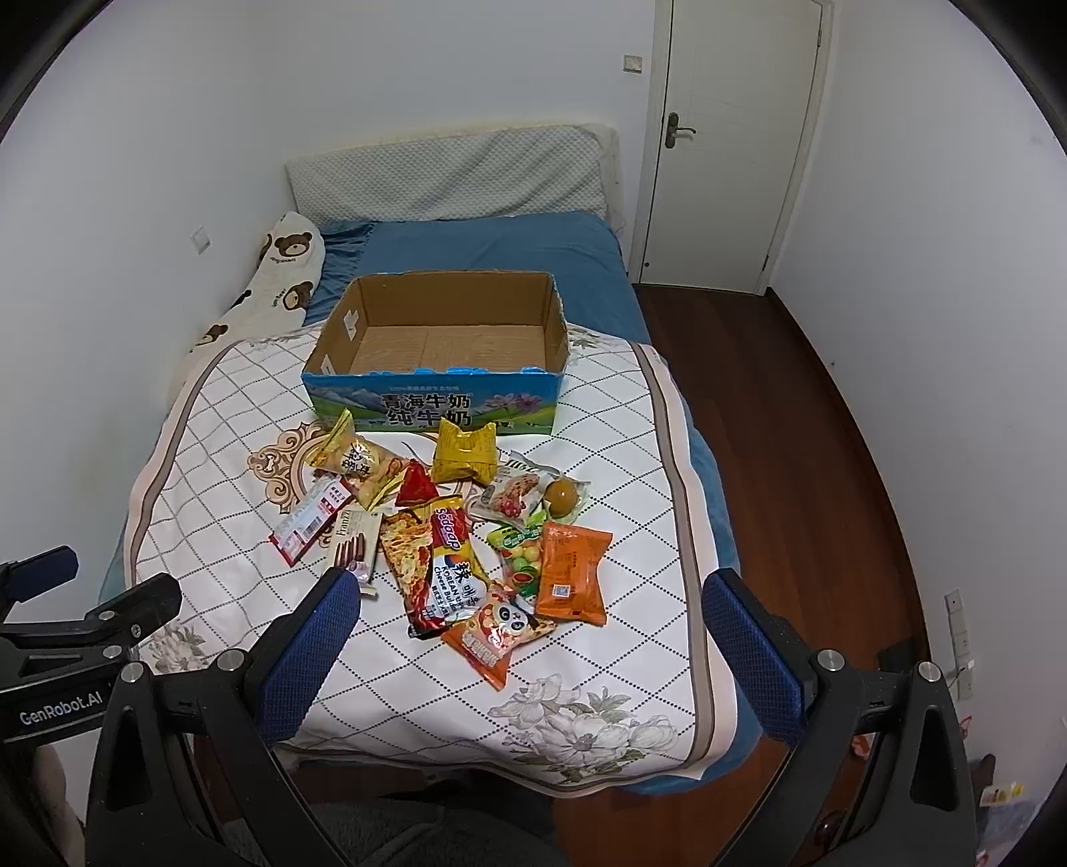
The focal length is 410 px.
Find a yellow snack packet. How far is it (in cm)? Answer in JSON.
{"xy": [461, 455], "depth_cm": 49.7}
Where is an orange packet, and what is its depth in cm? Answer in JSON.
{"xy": [568, 594], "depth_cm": 41.0}
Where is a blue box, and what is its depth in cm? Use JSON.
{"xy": [413, 350], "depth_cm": 61.8}
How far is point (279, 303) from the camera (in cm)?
114.3
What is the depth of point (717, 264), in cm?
180.1
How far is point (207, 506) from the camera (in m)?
0.444
